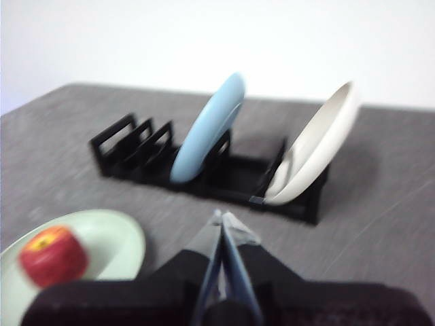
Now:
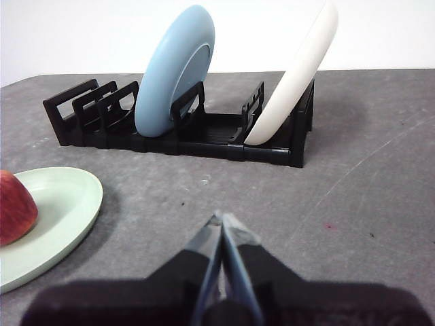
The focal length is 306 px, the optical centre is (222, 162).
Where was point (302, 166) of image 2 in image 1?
[316, 224]
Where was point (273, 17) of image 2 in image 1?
[298, 51]
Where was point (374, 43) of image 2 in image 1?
[395, 83]
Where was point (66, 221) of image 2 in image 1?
[113, 266]
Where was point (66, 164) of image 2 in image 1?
[107, 201]
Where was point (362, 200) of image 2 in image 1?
[366, 270]
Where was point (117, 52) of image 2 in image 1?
[147, 71]
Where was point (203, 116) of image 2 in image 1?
[228, 159]
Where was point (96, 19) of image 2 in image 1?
[129, 39]
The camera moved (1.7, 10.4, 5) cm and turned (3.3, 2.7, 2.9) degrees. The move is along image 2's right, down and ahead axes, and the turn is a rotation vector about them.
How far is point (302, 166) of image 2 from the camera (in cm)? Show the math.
Same point in image 1: (316, 224)
Lens distortion: small
With the camera's turn undone = (316, 224) rotated by (-3.3, -2.7, -2.9) degrees = (305, 237)
Disparity in y = 237 - 166 = 71 px
Pixels from centre = 237 - 162 = 75 px
Depth = (focal length * move down - pixels from centre * move ahead) / disparity = (306 * 10.4 - 75 * 5) / 71 = (3182.4 - 375) / 71 = 2807.4 / 71 = 39.5 cm
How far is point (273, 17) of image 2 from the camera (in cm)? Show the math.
Same point in image 1: (298, 51)
Lens distortion: small
With the camera's turn undone = (298, 51) rotated by (-3.3, -2.7, -2.9) degrees = (276, 68)
Disparity in y = 68 - 17 = 51 px
Pixels from centre = 68 - 162 = -94 px
Depth = (focal length * move down - pixels from centre * move ahead) / disparity = (306 * 10.4 - (-94) * 5) / 51 = (3182.4 - (-470)) / 51 = 3652.4 / 51 = 71.6 cm
